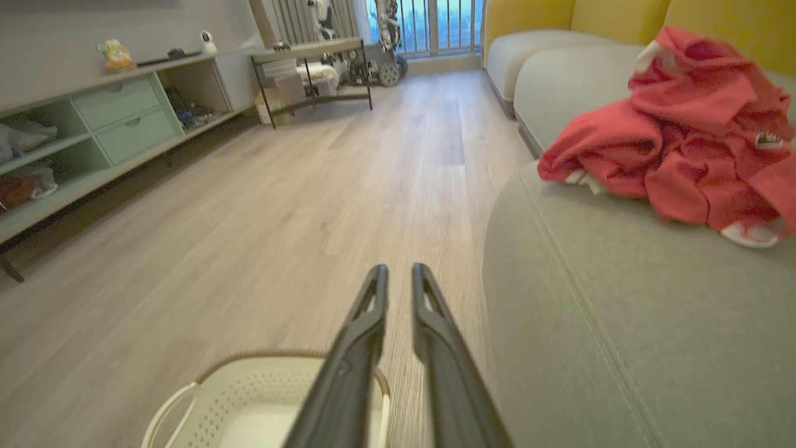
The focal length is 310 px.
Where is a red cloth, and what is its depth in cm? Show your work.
Position in the image: (664, 145)
Opposite edges: (660, 216), (718, 40)
Span in pixels = sqrt((718 - 660)^2 + (216 - 40)^2) = 185 px
True span: about 16.1 cm
Depth = focal length * true span / span in pixels = 310 * 16.1 / 185 = 27.0 cm
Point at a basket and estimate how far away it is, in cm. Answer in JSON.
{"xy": [250, 392], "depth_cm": 50.7}
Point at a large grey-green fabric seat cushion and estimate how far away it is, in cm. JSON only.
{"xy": [642, 310], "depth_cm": 23.8}
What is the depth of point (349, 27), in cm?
320.5
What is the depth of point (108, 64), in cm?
152.9
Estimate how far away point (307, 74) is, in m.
2.449
